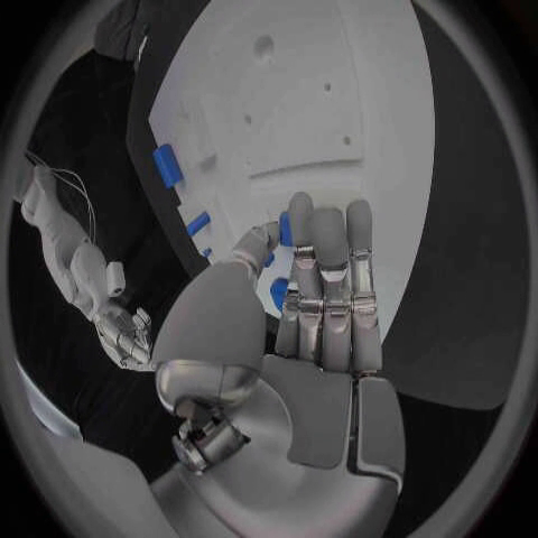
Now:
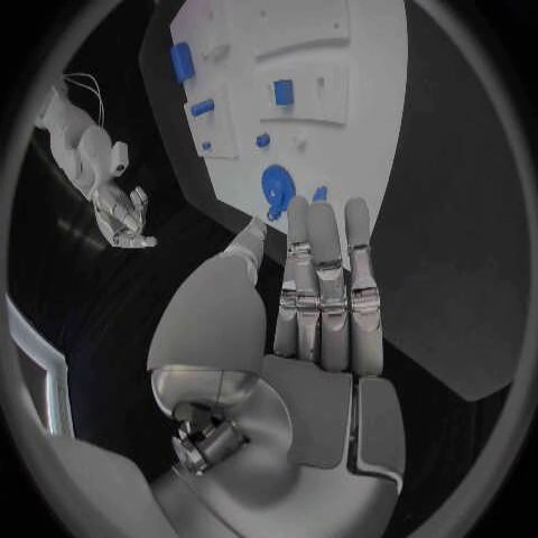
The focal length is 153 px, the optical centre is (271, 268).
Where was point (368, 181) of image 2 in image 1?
[383, 296]
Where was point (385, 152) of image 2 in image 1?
[401, 273]
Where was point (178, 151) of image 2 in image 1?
[178, 240]
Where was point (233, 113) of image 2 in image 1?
[231, 225]
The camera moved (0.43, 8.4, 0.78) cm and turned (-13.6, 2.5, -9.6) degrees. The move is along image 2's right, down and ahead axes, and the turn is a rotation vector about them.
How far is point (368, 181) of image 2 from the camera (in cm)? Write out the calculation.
Same point in image 1: (383, 296)
Lens distortion: too large to triangulate
Depth by eye ~ 13.5 cm
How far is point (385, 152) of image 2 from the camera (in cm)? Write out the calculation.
Same point in image 1: (401, 273)
Lens distortion: too large to triangulate
Depth by eye ~ 10.6 cm
